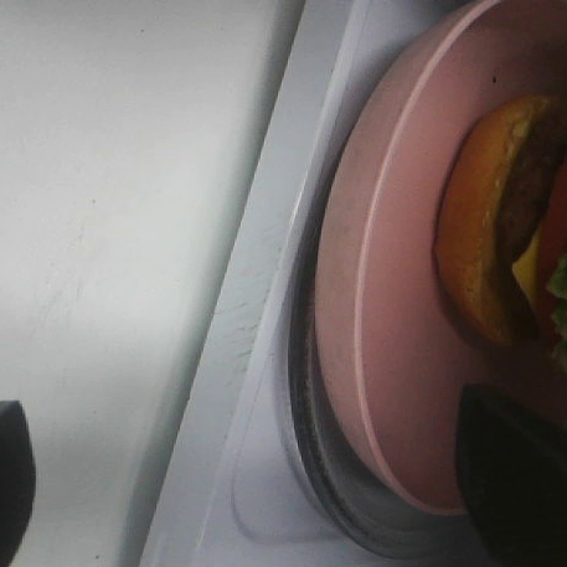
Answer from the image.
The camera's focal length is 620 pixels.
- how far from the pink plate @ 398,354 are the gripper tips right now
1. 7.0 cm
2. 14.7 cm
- 2. 14.7 cm
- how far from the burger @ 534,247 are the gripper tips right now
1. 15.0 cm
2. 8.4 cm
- 1. 15.0 cm
